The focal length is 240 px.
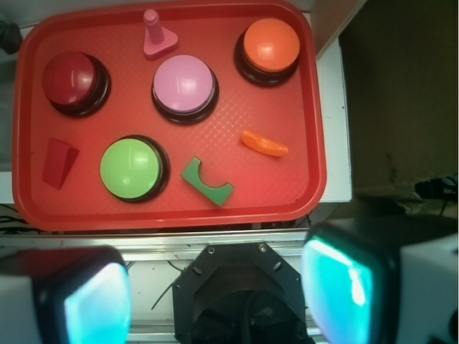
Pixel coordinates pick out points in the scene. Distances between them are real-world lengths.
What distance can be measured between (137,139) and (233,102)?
132mm

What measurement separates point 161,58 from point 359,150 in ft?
0.985

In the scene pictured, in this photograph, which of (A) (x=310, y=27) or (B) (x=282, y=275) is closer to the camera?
(B) (x=282, y=275)

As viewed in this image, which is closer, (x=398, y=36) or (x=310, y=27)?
(x=398, y=36)

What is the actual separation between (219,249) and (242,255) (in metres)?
0.028

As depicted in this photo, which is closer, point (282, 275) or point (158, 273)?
point (282, 275)

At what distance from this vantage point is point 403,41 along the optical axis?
0.806 ft

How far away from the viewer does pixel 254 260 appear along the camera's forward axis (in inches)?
10.75

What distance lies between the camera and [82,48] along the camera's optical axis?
324 millimetres

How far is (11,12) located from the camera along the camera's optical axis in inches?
12.24

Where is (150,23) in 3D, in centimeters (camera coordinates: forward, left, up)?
(27.6, 8.2, 18.4)

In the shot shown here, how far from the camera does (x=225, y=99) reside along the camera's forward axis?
0.315 m

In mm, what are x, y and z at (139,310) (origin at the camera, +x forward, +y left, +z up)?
(298, 103, -176)

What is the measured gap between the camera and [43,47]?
0.324 metres

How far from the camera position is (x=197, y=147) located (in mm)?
311

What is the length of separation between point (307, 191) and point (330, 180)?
0.037m

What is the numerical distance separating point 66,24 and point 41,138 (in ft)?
0.565

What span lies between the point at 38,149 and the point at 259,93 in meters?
0.313

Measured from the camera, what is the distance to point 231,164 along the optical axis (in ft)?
1.019

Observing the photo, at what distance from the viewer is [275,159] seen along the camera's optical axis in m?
0.312

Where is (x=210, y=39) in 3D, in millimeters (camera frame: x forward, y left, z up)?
(325, 10, 190)
